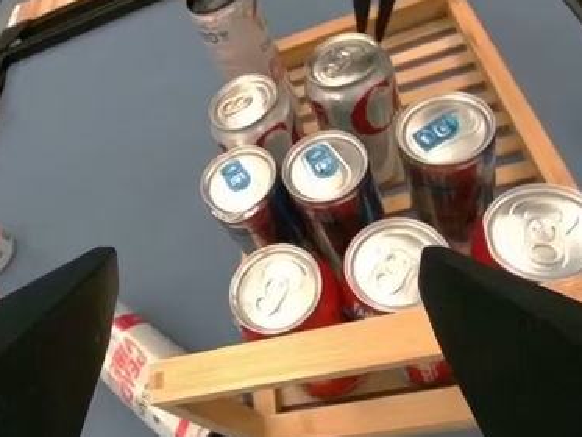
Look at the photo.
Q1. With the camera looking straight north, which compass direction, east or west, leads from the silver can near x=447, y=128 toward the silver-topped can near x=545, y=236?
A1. East.

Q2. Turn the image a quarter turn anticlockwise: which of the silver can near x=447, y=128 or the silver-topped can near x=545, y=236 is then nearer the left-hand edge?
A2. The silver can.

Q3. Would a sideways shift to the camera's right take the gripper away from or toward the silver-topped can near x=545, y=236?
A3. Toward.

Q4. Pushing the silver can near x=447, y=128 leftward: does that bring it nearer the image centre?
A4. Yes.

